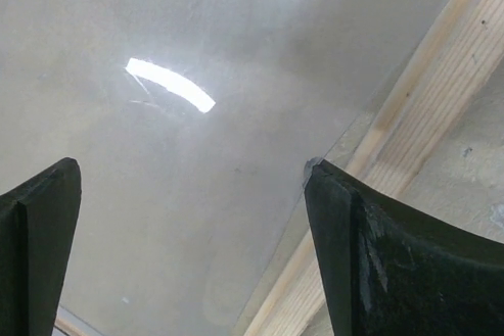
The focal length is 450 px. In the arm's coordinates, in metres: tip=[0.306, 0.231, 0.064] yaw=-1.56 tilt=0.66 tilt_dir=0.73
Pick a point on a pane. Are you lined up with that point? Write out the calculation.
Pane: pixel (147, 22)
Going straight down, the gripper lands at: (249, 112)
Gap right in the image ≈ -0.048 m
Gap up in the image ≈ 0.036 m
Image right, in the arm's axes = (cos(yaw), sin(yaw)) = (cos(-1.56), sin(-1.56)) = (0.011, -1.000)
Image up, in the arm's axes = (-sin(yaw), cos(yaw)) = (1.000, 0.011)
Move = gap right × image right + gap up × image up = -0.048 × (0.011, -1.000) + 0.036 × (1.000, 0.011) = (0.035, 0.048) m
Target = tip + move = (0.306, 0.231) + (0.035, 0.048) = (0.341, 0.279) m
Length of the move = √(0.035² + 0.048²) = 0.059 m
Lined up (within 0.02 m)? 0.059 ≥ 0.02, so no
